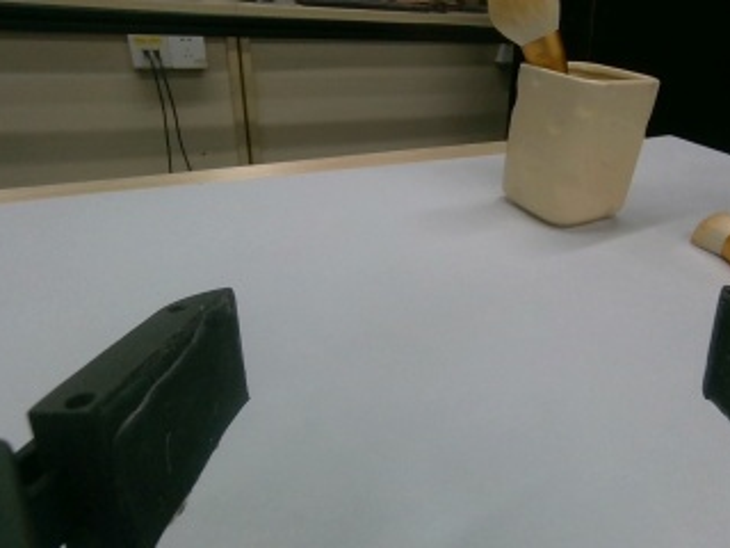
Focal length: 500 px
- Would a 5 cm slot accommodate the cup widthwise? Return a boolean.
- False
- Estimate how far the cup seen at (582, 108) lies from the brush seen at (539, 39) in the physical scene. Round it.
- Roughly 6 cm.
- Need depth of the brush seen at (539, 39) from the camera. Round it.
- Roughly 35 cm.
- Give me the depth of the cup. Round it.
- Roughly 33 cm.
